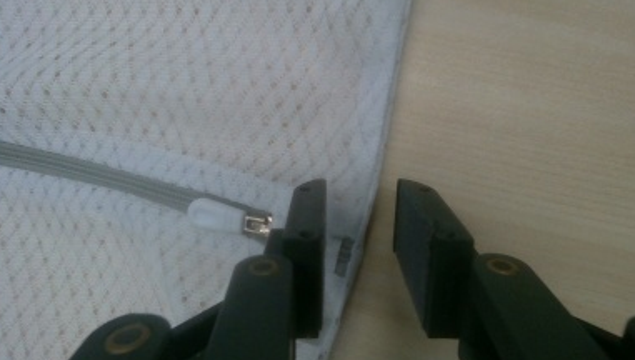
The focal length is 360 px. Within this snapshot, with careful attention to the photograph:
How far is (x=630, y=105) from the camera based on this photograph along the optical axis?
115 millimetres

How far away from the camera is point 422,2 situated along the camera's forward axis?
0.128 m

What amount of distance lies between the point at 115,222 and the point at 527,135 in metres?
0.144

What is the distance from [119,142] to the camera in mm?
138

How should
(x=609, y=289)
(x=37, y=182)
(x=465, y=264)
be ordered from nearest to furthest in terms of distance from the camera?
(x=465, y=264)
(x=609, y=289)
(x=37, y=182)

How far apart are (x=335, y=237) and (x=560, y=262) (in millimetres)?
75

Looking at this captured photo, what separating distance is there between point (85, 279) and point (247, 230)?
6.3 centimetres

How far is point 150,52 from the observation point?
14.1cm

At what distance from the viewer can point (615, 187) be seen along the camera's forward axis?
0.377ft

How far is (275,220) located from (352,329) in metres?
0.050

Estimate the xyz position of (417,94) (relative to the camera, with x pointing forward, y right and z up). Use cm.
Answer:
(12.5, 3.5, 3.0)

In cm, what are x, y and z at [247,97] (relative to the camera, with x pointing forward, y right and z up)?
(12.2, -2.3, 2.8)

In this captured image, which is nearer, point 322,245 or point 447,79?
point 322,245

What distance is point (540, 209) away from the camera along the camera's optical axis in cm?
11.7

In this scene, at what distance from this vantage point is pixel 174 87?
136 mm

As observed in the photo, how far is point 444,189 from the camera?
0.123 m

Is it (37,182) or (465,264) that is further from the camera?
(37,182)

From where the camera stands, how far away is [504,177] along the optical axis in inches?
4.69

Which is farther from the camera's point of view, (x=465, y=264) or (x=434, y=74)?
(x=434, y=74)

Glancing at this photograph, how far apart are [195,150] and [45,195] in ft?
0.195

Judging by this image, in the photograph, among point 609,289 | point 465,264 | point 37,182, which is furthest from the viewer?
point 37,182

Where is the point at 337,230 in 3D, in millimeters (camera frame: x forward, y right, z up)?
(114, 6, -16)
